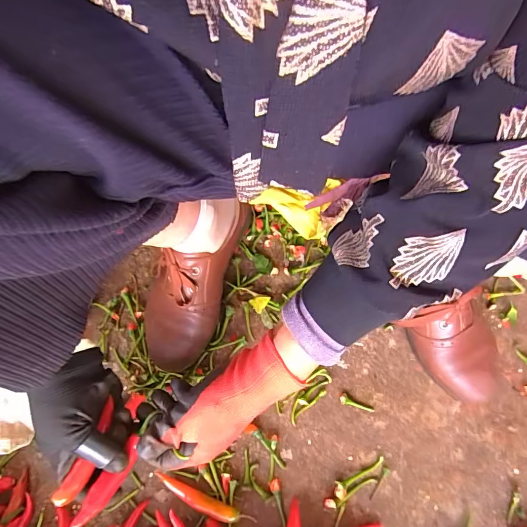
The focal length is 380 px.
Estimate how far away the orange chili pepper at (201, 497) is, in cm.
40.3
